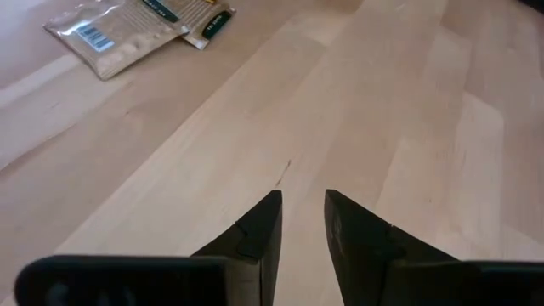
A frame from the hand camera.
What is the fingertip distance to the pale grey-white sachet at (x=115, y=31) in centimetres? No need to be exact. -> 18 centimeters
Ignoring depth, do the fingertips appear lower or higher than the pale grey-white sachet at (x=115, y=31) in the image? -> lower
